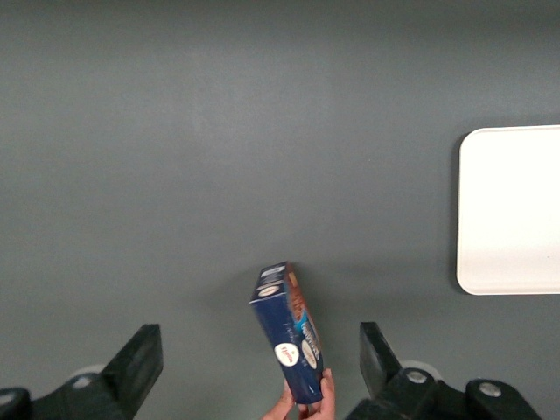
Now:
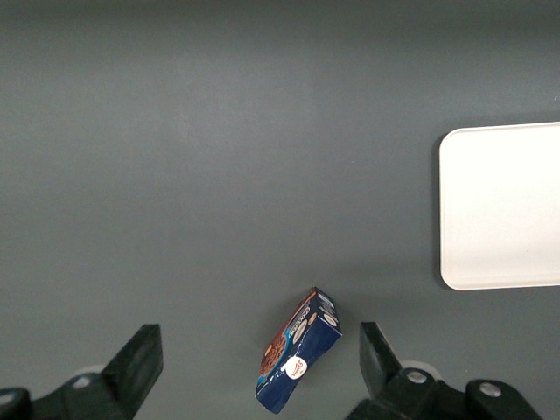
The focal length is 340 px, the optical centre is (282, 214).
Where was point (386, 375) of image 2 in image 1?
on the gripper
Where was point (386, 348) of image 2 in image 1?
on the gripper
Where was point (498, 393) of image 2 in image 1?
on the gripper
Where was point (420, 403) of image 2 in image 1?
on the gripper
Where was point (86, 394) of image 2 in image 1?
on the gripper
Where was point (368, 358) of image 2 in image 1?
on the gripper
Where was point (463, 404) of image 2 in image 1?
on the gripper
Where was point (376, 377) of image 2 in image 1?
on the gripper
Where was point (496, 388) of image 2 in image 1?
on the gripper
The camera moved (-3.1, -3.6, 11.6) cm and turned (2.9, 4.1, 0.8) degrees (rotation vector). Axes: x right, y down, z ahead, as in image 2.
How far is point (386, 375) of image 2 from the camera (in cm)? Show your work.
Same point in image 1: it moves with the camera, so can't triangulate
Estimated depth: about 10.9 cm
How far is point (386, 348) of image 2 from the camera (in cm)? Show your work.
Same point in image 1: it moves with the camera, so can't triangulate
Estimated depth: about 12.1 cm
